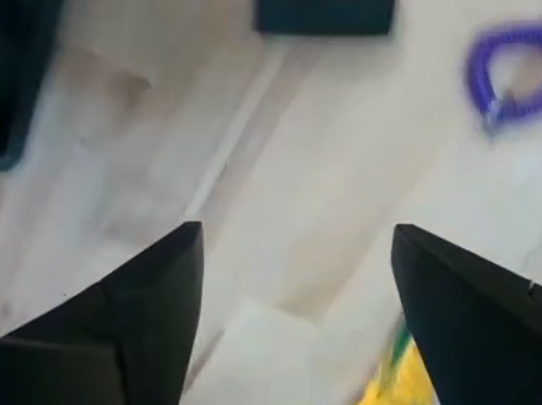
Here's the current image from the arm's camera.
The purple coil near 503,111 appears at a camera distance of 8.5 inches.
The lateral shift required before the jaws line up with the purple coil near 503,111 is 4.2 inches right.
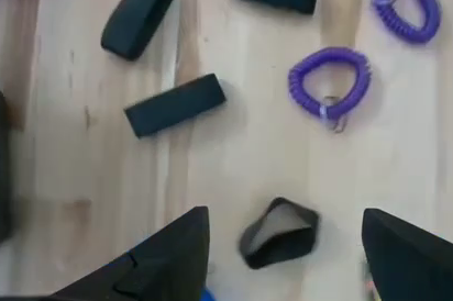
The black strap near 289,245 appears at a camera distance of 8.2 inches.
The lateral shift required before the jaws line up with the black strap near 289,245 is 0.5 inches right.
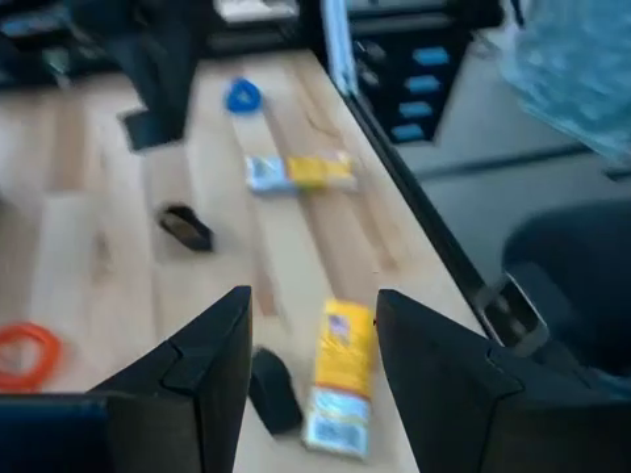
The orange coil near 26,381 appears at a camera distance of 10.7 inches.
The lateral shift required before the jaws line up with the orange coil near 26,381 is 6.7 inches left.
